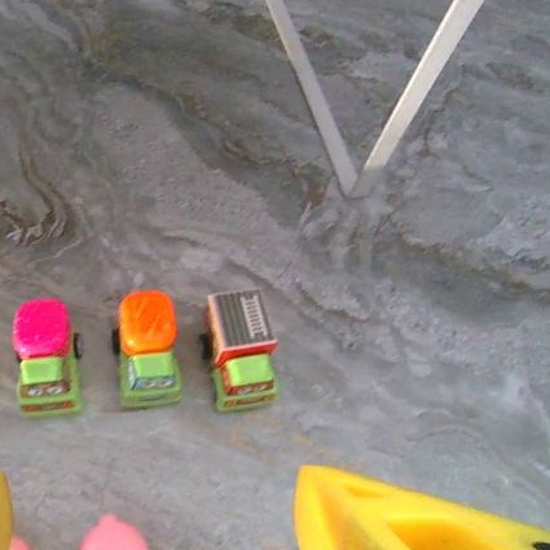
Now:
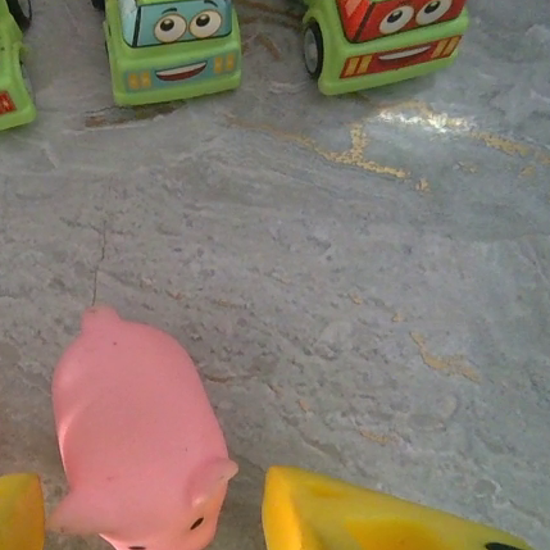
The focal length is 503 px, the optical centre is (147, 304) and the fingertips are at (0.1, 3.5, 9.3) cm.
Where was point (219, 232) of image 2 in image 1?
[166, 473]
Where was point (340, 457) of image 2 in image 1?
out of view
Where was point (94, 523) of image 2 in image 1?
out of view
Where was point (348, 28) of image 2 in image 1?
[225, 389]
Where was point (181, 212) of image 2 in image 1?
[148, 461]
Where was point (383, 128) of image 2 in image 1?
[247, 427]
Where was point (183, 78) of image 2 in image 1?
[153, 400]
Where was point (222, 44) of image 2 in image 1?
[172, 388]
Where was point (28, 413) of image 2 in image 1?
out of view
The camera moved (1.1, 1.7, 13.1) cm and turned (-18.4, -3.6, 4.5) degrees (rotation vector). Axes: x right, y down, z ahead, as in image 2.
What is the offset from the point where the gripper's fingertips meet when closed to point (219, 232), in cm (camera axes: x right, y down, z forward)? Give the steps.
In image 1: (166, 473)
Lens distortion: small
Without the rotation = (166, 473) rotated by (18.4, 3.6, -4.5) degrees = (203, 303)
Shift in y = 303 − 232 = 71 px
Pixels from centre = 303 − 304 = -1 px
Depth = (focal length × move down − pixels from centre × move ahead) ÷ shift = (503 × 1.7 − (-1) × 13.1) ÷ 71 = (855.1 − (-13.1)) ÷ 71 = 868.2 ÷ 71 = 12.2 cm
Right of the camera = (x − centre x) × depth ÷ focal length = (219 − 147) × 12.2 ÷ 503 = 1.7 cm
Down from the camera = (y − centre y) × depth ÷ focal length = (232 − 304) × 12.2 ÷ 503 = -1.7 cm
Offset = (right, down, depth) − fingertips = (1.7, -1.7, 12.2) − (0.1, 3.5, 9.3) = (1.6, -5.2, 2.9) cm
Between the fingers? no
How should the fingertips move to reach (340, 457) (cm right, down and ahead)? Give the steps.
In image 1: out of view, so can't triangulate
Depth by eye ≈ 10.6 cm
Right of the camera = (x − centre x) × depth ÷ focal length = (340 − 147) × 10.6 ÷ 503 = 4.1 cm
Down from the camera = (y − centre y) × depth ÷ focal length = (457 − 304) × 10.6 ÷ 503 = 3.2 cm
Offset = (right, down, depth) − fingertips = (4.1, 3.2, 10.6) − (0.1, 3.5, 9.3) = (4.0, -0.3, 1.3) cm
Between the fingers? maybe
